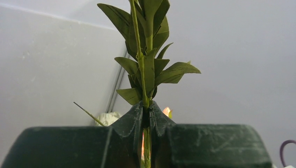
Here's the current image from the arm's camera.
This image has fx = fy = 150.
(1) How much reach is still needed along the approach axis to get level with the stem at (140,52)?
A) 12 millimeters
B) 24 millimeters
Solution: A) 12 millimeters
